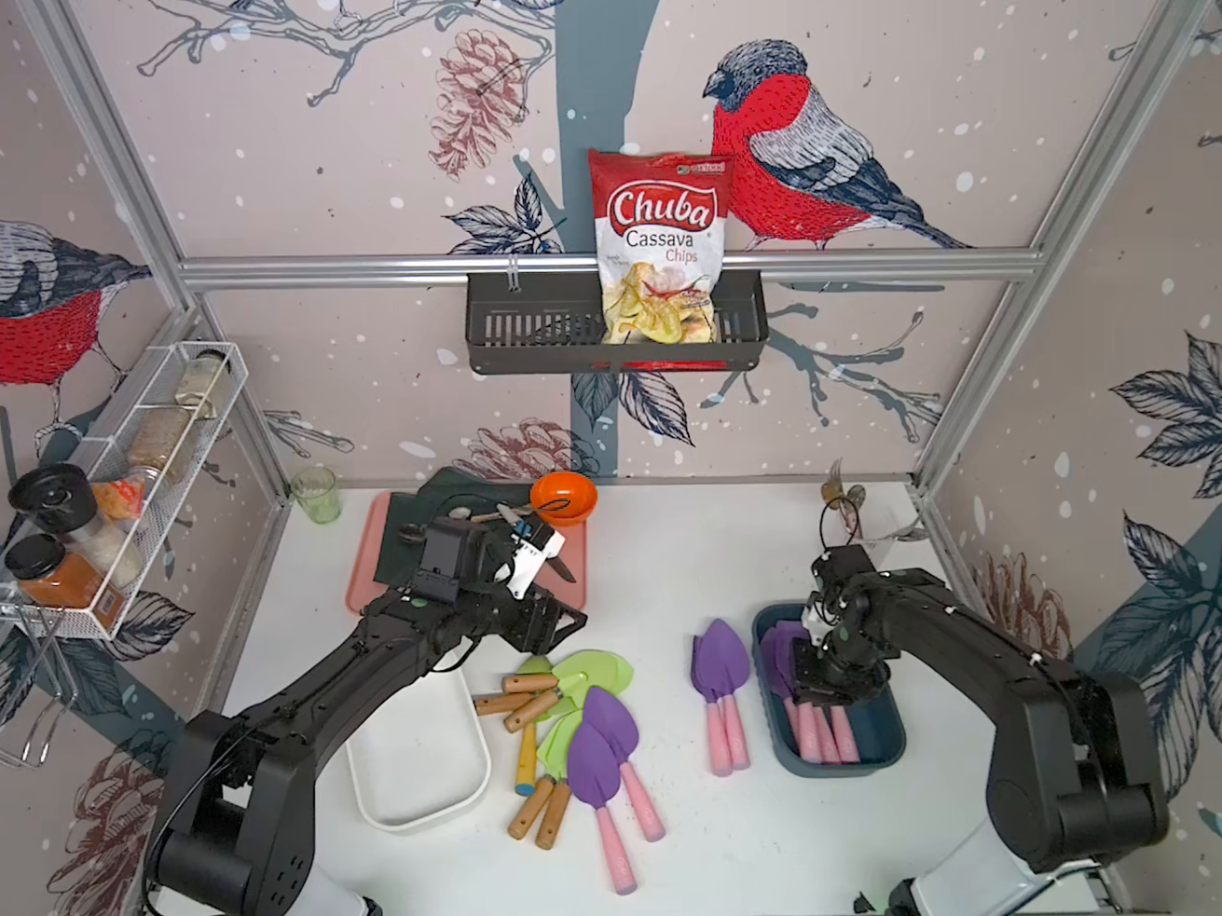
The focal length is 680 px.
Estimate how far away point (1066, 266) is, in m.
0.923
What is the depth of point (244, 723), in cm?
47.6
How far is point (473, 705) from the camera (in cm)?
89.0
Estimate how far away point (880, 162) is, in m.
0.876
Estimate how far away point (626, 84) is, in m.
0.814
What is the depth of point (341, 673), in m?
0.543
